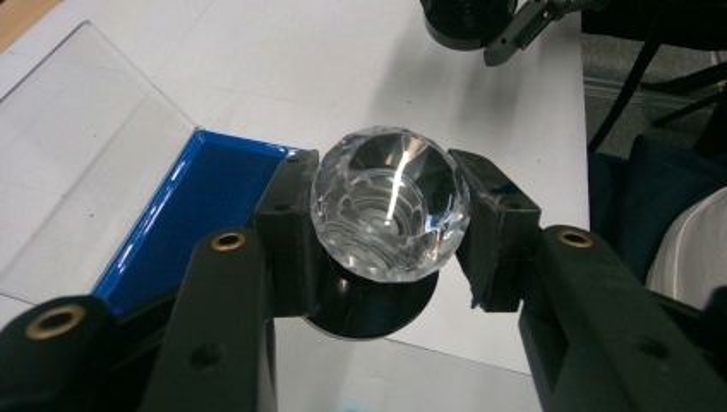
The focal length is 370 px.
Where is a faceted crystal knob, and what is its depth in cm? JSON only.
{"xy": [390, 196], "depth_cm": 9.8}
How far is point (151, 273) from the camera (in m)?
0.207
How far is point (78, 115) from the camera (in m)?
0.292
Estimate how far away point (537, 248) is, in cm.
7.9
